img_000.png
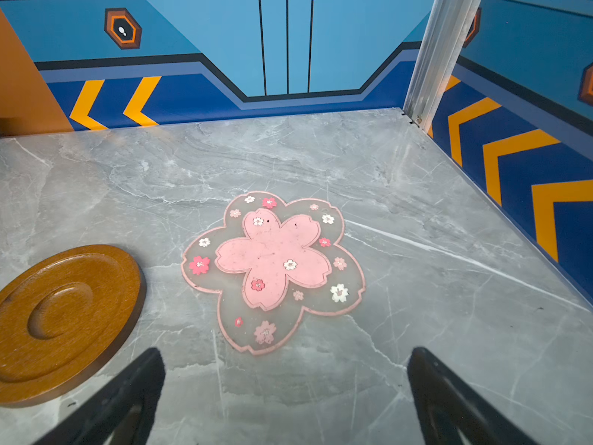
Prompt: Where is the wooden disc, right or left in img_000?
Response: left

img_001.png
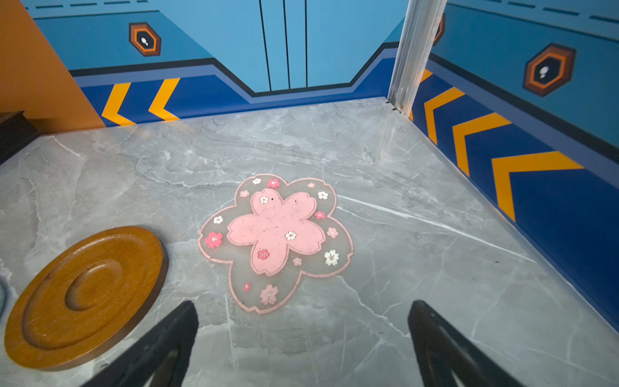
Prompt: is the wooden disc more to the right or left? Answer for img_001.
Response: left

